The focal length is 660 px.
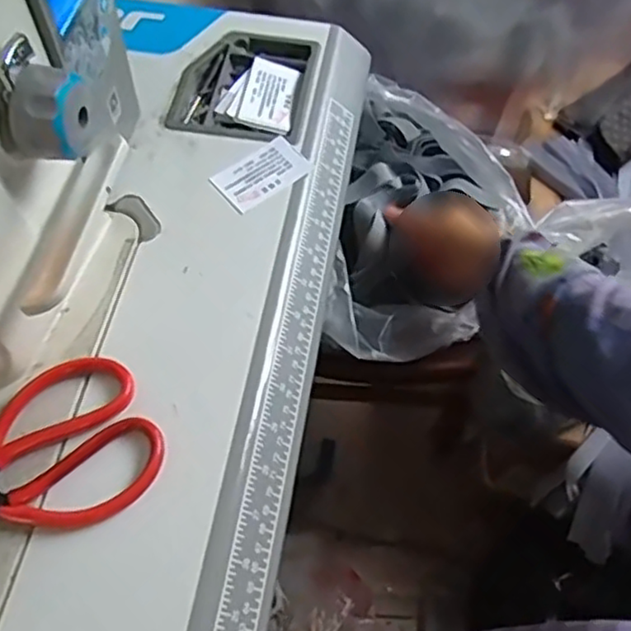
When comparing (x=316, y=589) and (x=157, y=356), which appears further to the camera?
(x=316, y=589)

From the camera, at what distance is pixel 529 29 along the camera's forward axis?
2.917ft

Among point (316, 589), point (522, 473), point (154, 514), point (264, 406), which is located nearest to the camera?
point (154, 514)

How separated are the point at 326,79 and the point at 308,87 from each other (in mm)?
18

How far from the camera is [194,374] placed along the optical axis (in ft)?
1.286

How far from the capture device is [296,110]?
499 millimetres

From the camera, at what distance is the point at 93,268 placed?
1.397 ft

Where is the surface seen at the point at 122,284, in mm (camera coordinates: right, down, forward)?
(-123, -19, 420)

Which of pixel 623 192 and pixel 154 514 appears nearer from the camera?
pixel 154 514

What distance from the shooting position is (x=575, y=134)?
0.981 metres

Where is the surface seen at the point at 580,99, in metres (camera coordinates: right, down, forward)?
(0.389, -0.318, 0.959)

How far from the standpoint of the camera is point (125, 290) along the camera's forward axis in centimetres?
41.8

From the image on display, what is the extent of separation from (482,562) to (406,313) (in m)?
0.638

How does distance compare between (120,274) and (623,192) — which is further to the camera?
(623,192)

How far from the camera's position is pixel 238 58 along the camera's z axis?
527mm

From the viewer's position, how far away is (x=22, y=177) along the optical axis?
0.331m

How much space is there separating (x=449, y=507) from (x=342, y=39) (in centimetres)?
78.6

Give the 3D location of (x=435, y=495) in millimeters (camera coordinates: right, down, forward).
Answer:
(195, 293, 1073)

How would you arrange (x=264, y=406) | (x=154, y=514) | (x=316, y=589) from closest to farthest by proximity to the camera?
(x=154, y=514), (x=264, y=406), (x=316, y=589)

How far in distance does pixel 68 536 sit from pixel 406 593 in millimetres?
864

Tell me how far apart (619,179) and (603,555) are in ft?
1.740

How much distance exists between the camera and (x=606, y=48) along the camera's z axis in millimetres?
910

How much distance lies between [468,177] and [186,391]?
418mm
